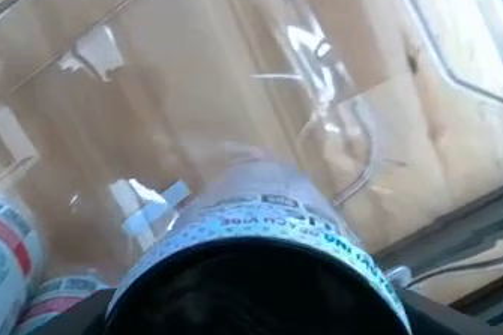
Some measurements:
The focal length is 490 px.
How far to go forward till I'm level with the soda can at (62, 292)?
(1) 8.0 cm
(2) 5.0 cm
1
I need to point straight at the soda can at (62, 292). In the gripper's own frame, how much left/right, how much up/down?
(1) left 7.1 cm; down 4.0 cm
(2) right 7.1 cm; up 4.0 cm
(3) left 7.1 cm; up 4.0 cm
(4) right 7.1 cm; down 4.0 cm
1
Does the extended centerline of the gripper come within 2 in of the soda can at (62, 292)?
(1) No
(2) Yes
1
